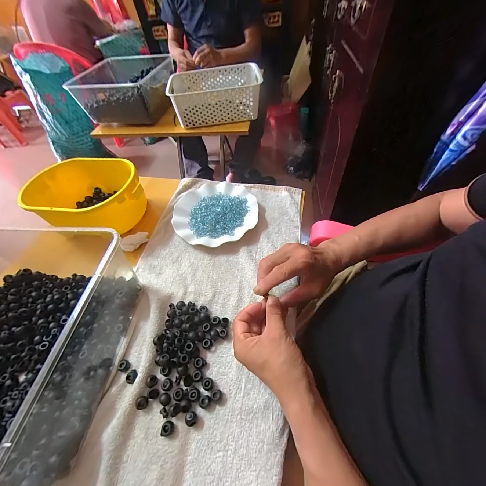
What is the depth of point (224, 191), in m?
0.483
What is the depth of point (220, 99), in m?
0.739
